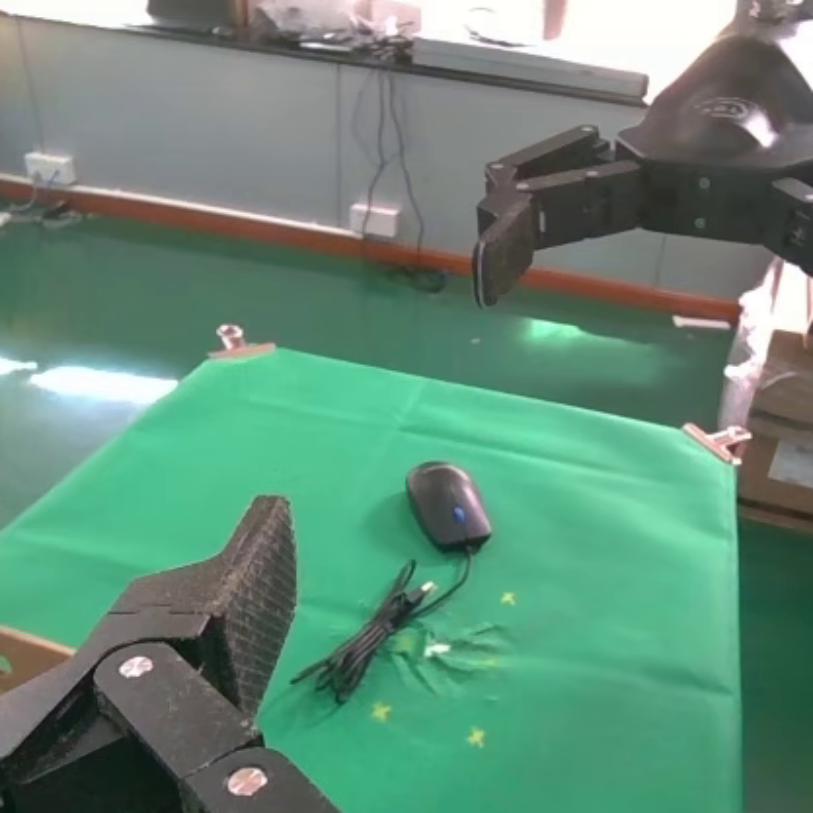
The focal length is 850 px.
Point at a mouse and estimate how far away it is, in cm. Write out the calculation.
Position in the image: (449, 503)
Opposite edges: (417, 518), (480, 493)
Size in the image = sqrt((480 - 417)^2 + (518 - 493)^2) = 68 px
Actual size: about 5.7 cm
Distance = focal length * actual size / size in the image = 850 * 5.7 / 68 = 71.2 cm
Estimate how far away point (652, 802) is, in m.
0.51
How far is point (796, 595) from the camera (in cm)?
175.8
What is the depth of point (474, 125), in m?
2.65
